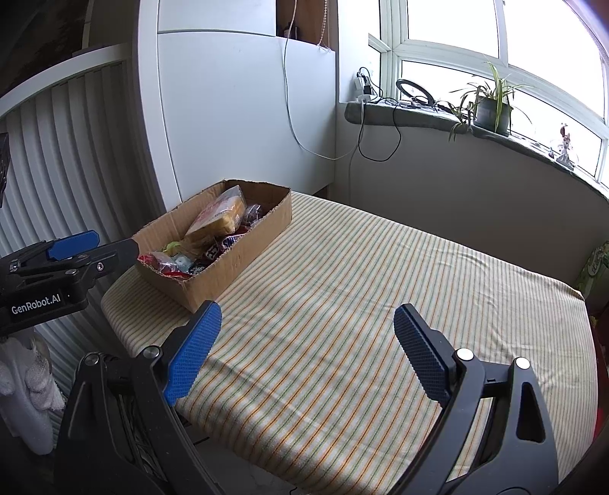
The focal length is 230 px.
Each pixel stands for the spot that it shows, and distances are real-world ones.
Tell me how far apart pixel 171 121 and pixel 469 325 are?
53.9cm

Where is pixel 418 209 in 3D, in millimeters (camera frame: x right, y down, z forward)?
(381, -106, 723)

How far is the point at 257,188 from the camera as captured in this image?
0.425 m

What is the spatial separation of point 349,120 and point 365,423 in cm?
80.6

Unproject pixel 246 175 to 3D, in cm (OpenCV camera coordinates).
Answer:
(-13.8, -15.1, 51.9)

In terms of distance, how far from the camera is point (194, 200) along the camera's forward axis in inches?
15.33

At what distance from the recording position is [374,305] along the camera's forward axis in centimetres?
26.8

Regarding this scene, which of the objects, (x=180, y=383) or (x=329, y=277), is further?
(x=329, y=277)

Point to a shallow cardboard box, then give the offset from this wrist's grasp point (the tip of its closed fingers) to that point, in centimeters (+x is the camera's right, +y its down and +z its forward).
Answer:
(244, 251), offset (-8.1, -2.2, 16.8)

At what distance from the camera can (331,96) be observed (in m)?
0.681

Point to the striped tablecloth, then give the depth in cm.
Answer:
[362, 286], 29.5 cm

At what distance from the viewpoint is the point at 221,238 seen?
318 millimetres

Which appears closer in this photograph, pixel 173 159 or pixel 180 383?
pixel 180 383

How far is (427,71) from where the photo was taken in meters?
0.975

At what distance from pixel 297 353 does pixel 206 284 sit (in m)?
0.125

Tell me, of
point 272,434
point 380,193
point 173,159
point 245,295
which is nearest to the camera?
point 272,434

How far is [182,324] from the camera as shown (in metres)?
0.240

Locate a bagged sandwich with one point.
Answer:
[221,215]

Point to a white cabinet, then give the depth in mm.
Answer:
[244, 107], 435 mm

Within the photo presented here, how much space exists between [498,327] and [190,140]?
57.0 cm

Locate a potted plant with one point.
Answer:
(491, 107)

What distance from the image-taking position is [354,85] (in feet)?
2.507
